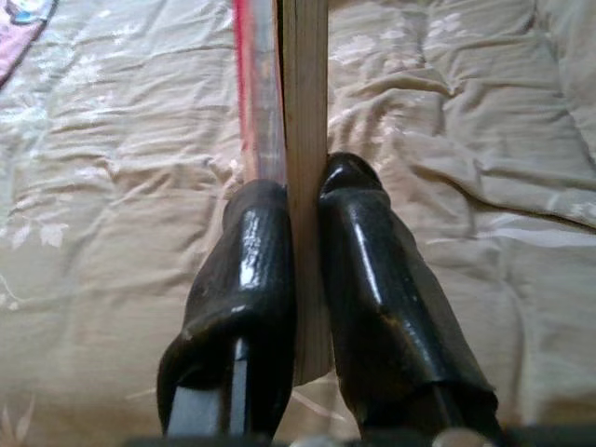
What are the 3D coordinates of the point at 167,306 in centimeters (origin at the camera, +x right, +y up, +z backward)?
(-12.9, -8.7, -38.0)

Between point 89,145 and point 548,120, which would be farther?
point 89,145

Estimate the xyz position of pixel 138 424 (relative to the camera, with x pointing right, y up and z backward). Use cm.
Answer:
(-14.2, -18.5, -34.2)

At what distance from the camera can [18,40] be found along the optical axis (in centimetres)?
67.5

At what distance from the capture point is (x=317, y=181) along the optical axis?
0.083 meters

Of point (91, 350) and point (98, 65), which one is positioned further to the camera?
point (98, 65)

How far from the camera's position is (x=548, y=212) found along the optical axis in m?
0.343

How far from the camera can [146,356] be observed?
0.359m

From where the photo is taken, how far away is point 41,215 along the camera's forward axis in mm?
470

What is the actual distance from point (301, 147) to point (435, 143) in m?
0.376

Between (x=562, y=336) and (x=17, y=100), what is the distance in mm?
784

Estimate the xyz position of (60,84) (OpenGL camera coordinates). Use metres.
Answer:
(-0.383, 0.225, -0.611)

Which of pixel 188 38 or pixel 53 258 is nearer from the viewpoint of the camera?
pixel 53 258

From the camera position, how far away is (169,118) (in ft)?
1.720

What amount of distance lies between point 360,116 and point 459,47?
7.21 inches

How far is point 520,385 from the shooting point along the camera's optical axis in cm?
28.6

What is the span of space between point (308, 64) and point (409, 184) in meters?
0.331

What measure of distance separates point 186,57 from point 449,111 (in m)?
0.406

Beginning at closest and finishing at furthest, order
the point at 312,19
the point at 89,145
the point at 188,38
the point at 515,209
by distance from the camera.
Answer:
1. the point at 312,19
2. the point at 515,209
3. the point at 89,145
4. the point at 188,38

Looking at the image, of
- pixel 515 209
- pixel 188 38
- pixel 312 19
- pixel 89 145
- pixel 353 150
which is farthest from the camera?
pixel 188 38

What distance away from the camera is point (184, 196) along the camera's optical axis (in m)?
0.447

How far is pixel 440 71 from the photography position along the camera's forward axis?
48.1 cm

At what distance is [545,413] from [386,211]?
303mm
